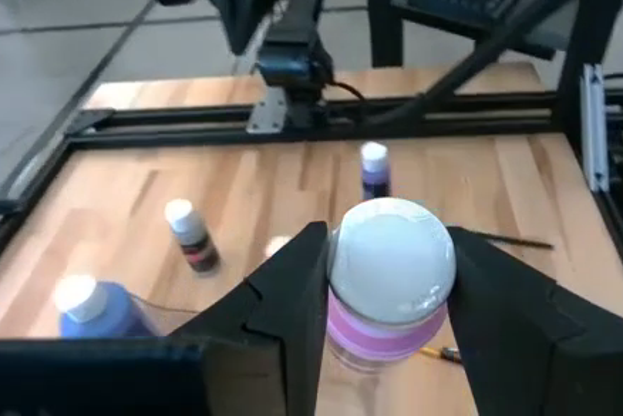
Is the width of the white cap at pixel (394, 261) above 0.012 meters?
yes
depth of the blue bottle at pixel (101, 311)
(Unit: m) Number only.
0.330
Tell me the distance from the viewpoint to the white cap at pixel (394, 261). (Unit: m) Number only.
0.092
